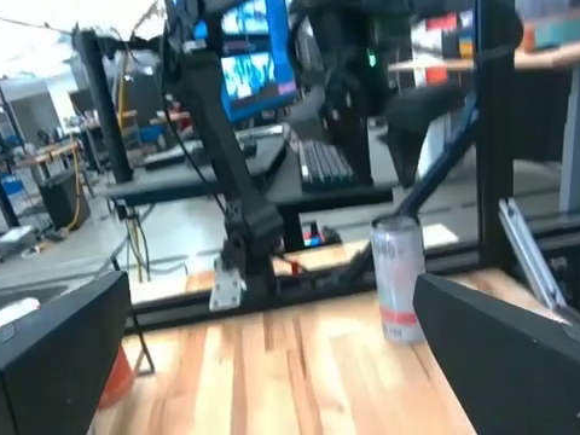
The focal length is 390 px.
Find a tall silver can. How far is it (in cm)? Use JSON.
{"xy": [396, 233], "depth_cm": 43.6}
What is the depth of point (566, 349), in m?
0.064
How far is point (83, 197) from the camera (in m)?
4.598
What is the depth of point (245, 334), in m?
0.578
